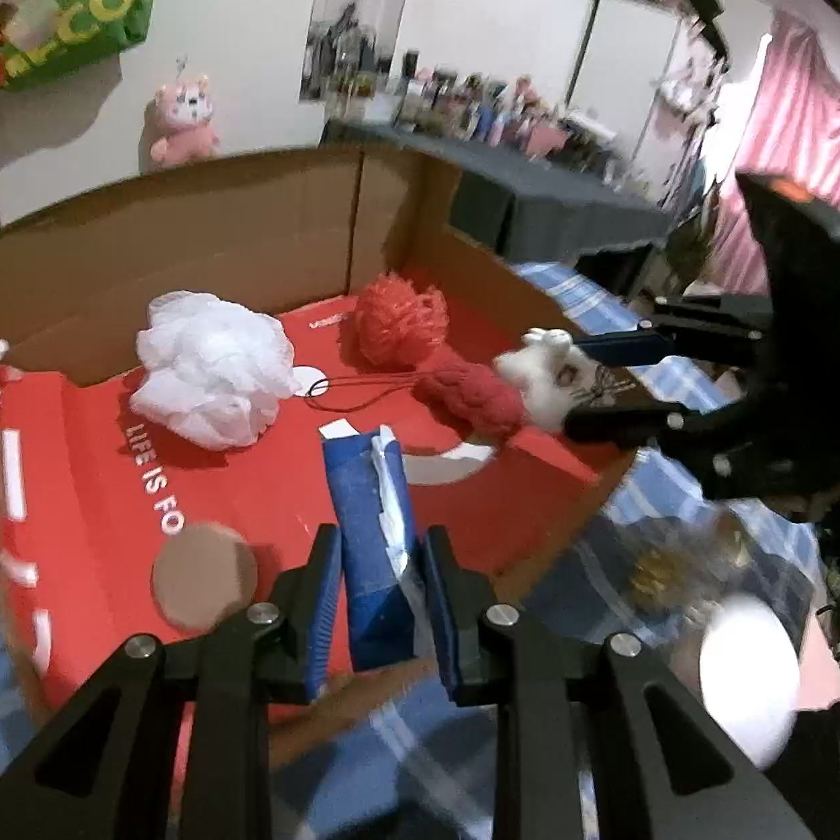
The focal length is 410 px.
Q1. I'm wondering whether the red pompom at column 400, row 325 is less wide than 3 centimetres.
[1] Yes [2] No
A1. 2

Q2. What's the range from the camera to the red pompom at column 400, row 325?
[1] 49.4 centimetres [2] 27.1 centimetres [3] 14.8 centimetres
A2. 2

